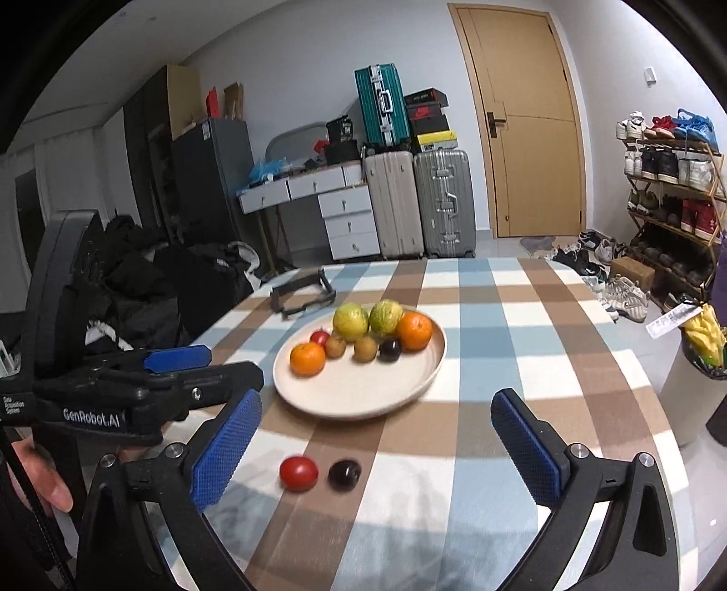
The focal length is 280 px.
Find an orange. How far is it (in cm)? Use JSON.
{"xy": [414, 331], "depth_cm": 30.7}
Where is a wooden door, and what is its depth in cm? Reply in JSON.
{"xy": [523, 123], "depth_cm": 161.4}
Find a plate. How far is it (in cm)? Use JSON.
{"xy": [355, 396], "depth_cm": 27.7}
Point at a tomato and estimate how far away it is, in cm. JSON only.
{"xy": [299, 473], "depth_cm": 17.9}
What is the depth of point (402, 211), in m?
1.700
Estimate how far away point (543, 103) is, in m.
1.468
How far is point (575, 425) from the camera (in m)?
0.187
